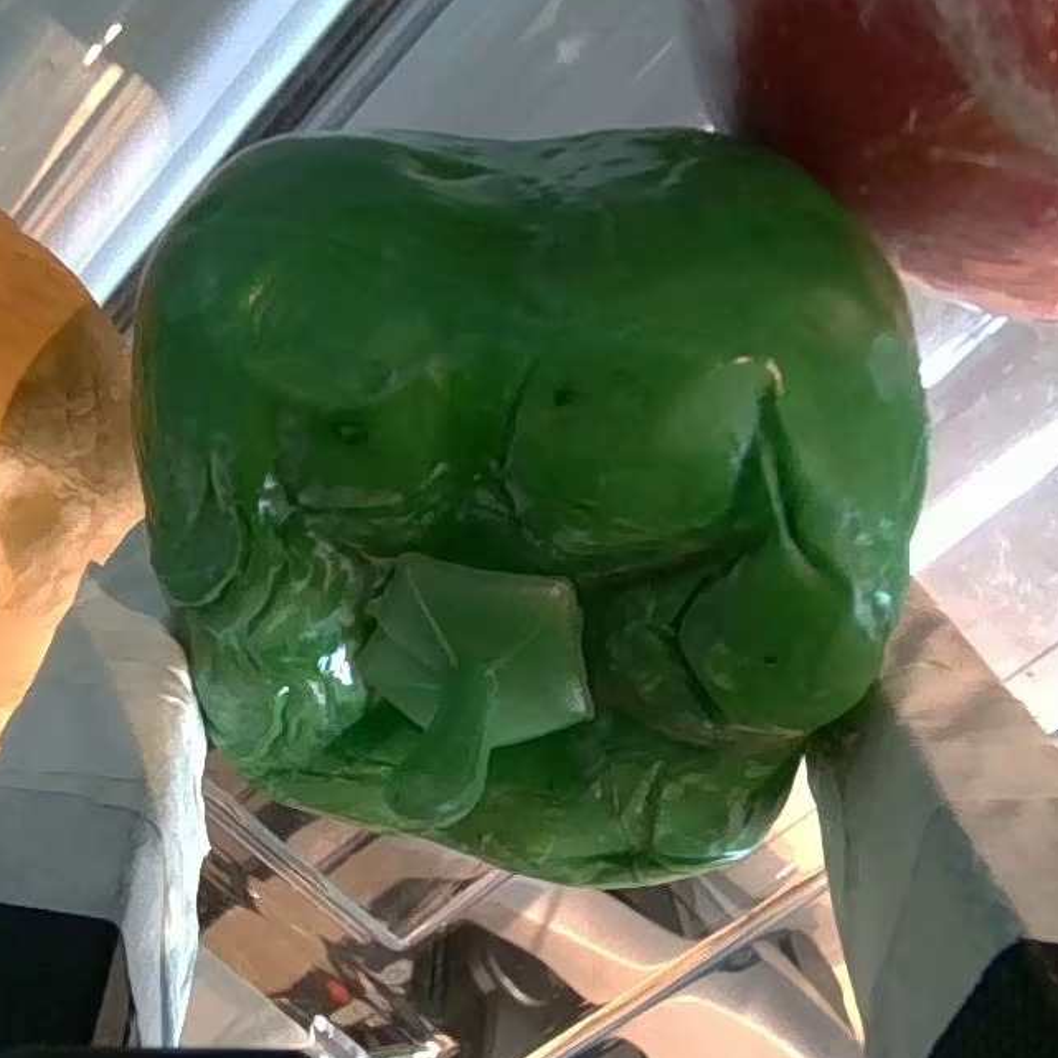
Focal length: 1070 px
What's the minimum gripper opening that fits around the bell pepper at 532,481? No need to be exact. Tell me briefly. About 64mm across.
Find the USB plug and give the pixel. I can't answer that: there isn't a USB plug in the photo.
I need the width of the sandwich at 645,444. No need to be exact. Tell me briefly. I don't see any sandwich in this image.
